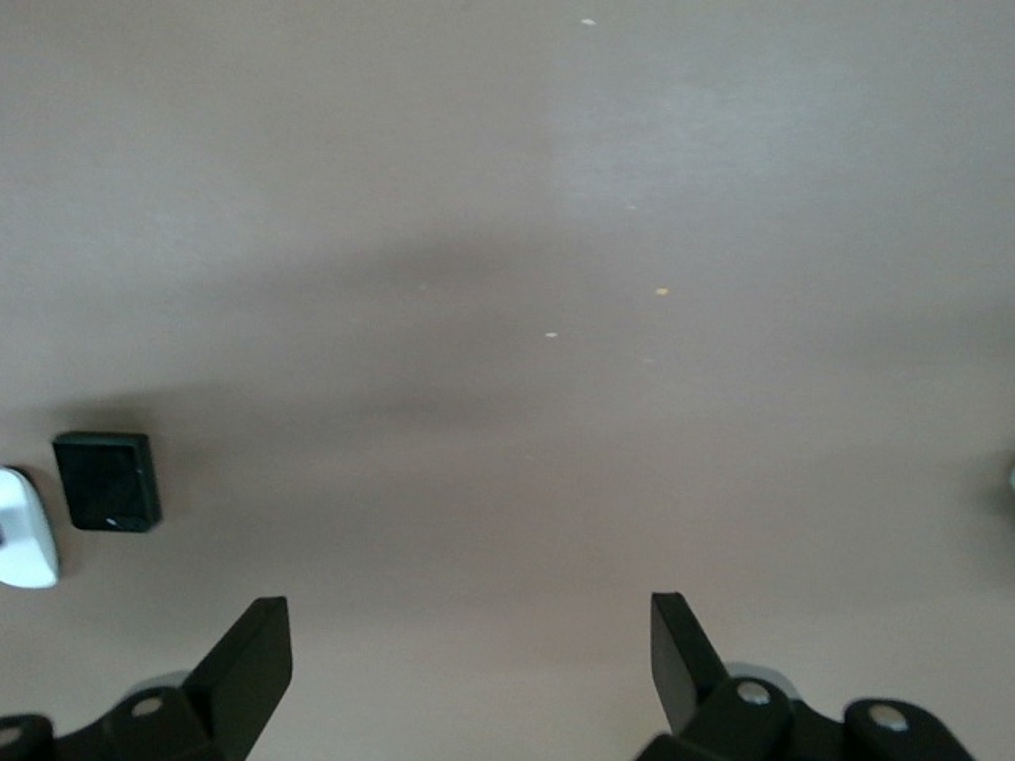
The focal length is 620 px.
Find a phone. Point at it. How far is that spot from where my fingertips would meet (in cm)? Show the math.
Where the fingertips would meet: at (471, 606), depth ≈ 16.4 cm
Phone: at (108, 481), depth ≈ 49.1 cm
Ahead = object depth - fingertip depth = 49.1 - 16.4 = 32.7 cm
Right of the fingertips ≈ -31.4 cm
Down from the fingertips ≈ 2.0 cm
Total distance = √(ahead² + right² + down²) = √(32.7² + (-31.4)² + 2.0²) = 45.4 cm
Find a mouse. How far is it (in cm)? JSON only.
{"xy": [24, 531], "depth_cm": 51.8}
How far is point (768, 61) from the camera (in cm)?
38.1
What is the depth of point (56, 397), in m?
0.49
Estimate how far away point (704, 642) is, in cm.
12.3
